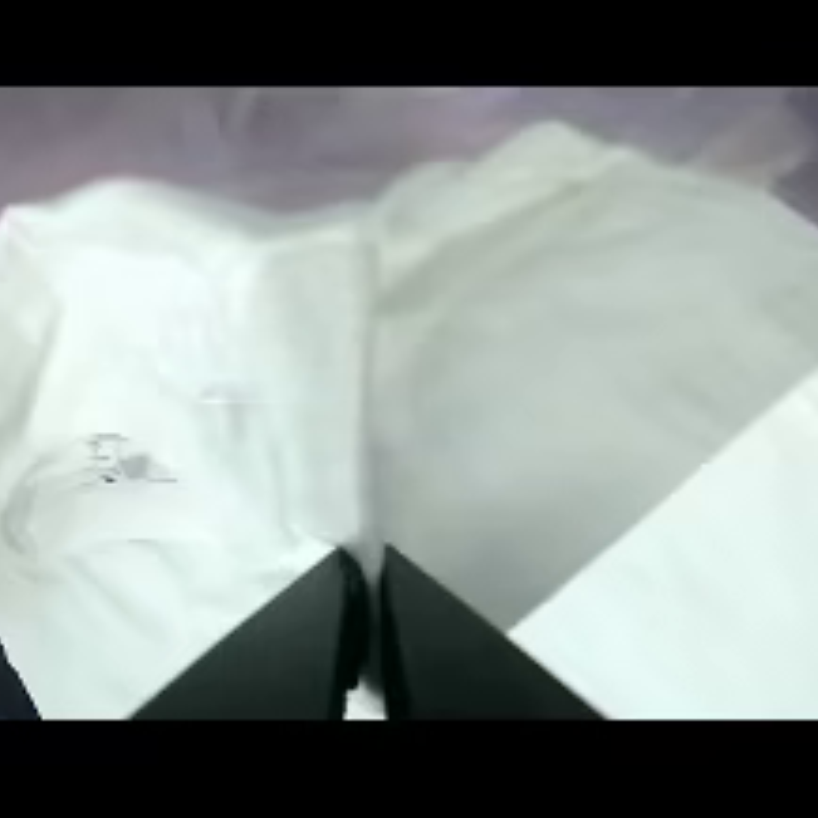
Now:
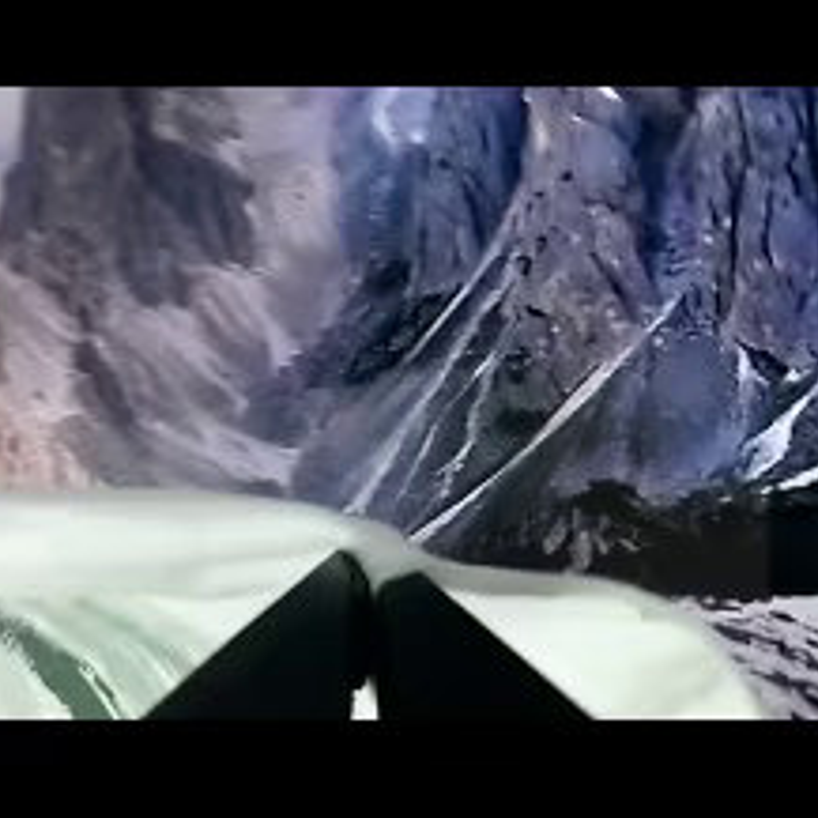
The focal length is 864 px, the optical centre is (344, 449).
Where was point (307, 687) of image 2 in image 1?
on the gripper
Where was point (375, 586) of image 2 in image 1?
on the gripper
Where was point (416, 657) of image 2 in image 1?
on the gripper
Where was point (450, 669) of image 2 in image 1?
on the gripper
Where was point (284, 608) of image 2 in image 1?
on the gripper
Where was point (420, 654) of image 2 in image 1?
on the gripper
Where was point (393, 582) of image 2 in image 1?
on the gripper
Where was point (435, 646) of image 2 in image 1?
on the gripper
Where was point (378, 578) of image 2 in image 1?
on the gripper
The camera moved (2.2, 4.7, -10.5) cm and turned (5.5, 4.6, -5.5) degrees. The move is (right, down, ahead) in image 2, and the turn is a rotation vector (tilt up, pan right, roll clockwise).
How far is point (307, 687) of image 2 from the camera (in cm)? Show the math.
Match in image 1: it moves with the camera, so can't triangulate
Depth ~ 10.6 cm
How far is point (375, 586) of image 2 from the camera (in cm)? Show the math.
Match in image 1: it moves with the camera, so can't triangulate
Depth ~ 14.5 cm
